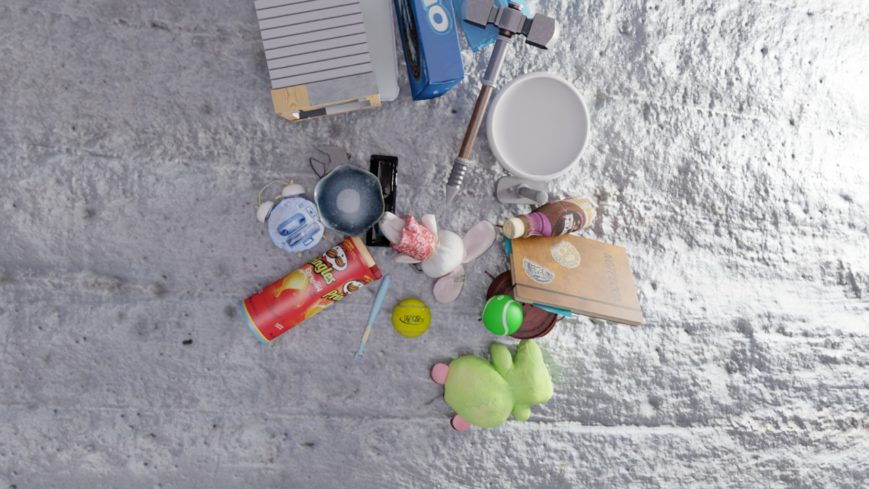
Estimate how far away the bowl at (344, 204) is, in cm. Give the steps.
Edge pixels: (348, 164), (349, 236)
Actual size across the view ≈ 11.4 cm
Size in pixels = √((349 − 348)² + (236 − 164)²) = 72 px
Focal length ≈ 620 px
Distance from the camera = focal length × actual size / size in pixels = 620 × 11.4 / 72 = 98.2 cm
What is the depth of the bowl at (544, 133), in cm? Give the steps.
Edge pixels: (538, 71), (538, 181)
Actual size across the view ≈ 18.3 cm
Size in pixels = 181 − 71 = 110 px
Distance from the camera = focal length × actual size / size in pixels = 620 × 18.3 / 110 = 103.1 cm
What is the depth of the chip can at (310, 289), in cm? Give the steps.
Edge pixels: (247, 324), (370, 254)
Actual size across the view ≈ 22.5 cm
Size in pixels = √((370 − 247)² + (324 − 254)²) = 142 px
Distance from the camera = focal length × actual size / size in pixels = 620 × 22.5 / 142 = 98.2 cm
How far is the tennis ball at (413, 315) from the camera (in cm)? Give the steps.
Edge pixels: (411, 298), (411, 337)
Actual size across the view ≈ 6.6 cm
Size in pixels = 337 − 298 = 39 px
Distance from the camera = focal length × actual size / size in pixels = 620 × 6.6 / 39 = 104.9 cm
